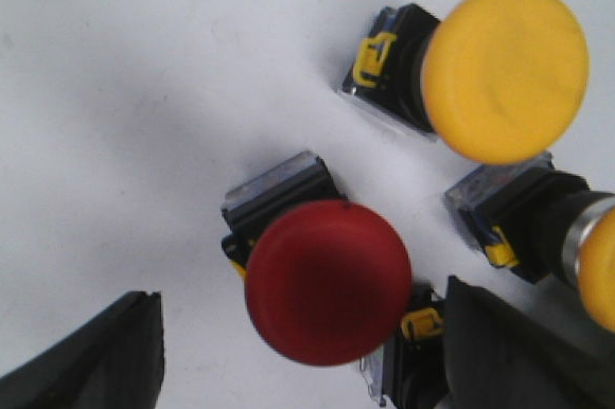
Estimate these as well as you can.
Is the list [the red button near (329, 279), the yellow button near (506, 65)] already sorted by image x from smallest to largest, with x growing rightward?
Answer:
Yes
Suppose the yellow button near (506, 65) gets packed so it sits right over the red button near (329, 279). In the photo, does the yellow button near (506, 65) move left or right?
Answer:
Left
